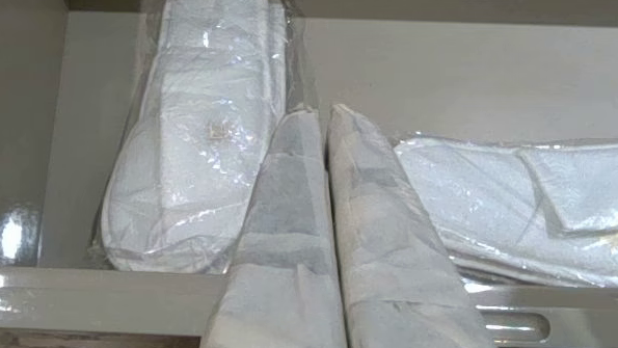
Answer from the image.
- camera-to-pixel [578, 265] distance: 51 centimeters
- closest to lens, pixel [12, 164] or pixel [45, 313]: pixel [45, 313]
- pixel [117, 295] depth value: 38 centimeters
